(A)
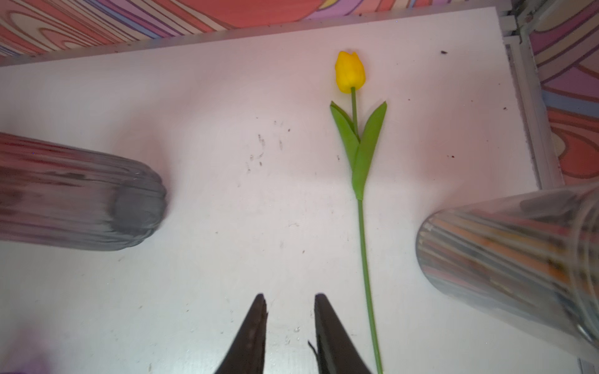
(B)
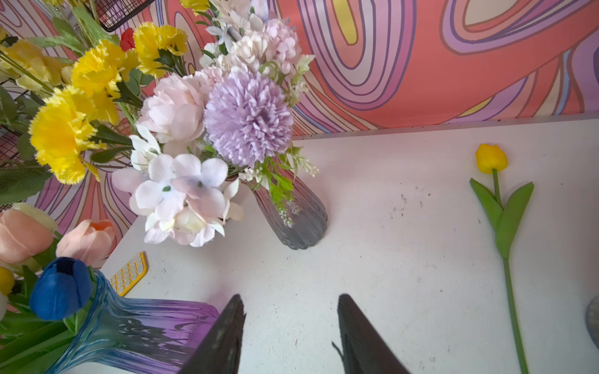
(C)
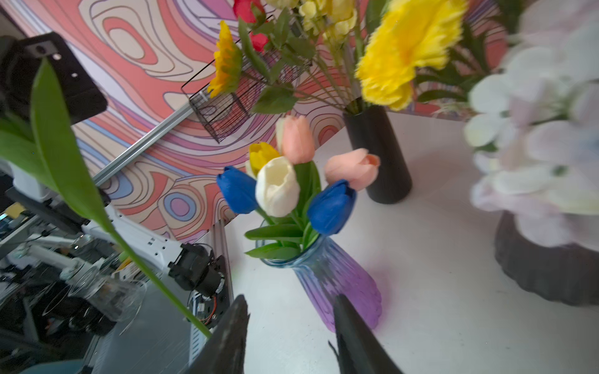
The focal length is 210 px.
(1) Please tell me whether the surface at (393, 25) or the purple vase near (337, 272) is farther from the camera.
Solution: purple vase near (337, 272)
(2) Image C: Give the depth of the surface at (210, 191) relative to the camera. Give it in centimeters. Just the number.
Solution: 80.2
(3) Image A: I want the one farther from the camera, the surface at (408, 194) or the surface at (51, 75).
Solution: surface at (51, 75)
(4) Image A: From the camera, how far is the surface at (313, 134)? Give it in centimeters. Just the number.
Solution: 26.8
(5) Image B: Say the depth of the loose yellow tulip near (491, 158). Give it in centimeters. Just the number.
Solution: 32.4
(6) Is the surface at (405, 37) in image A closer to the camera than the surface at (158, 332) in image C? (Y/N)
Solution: Y.
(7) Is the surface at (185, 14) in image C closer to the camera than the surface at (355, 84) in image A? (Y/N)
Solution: N.
